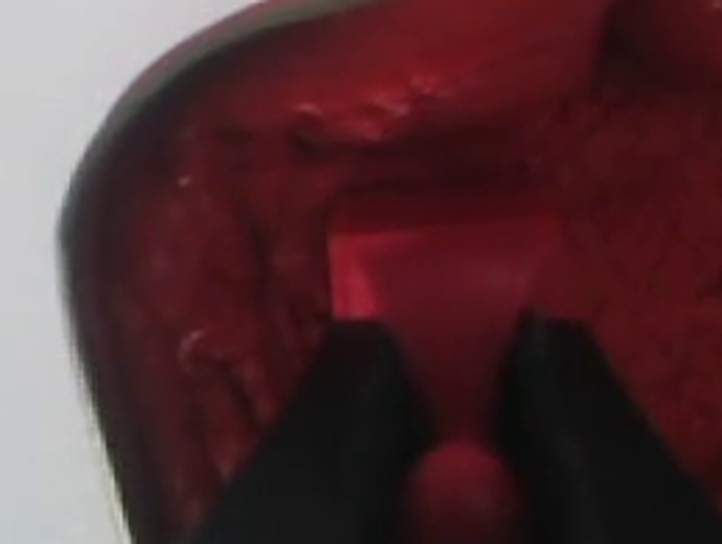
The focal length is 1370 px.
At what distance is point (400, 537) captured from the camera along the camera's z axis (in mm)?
106

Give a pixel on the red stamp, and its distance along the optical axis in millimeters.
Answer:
[444, 272], 113 millimeters

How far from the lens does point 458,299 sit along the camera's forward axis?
0.113m

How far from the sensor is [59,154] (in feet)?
0.607

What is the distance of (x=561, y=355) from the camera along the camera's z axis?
0.108m

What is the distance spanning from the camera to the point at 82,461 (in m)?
0.196

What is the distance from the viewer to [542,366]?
0.347 ft

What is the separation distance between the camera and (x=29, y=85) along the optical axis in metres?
0.184

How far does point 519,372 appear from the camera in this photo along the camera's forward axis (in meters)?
0.108
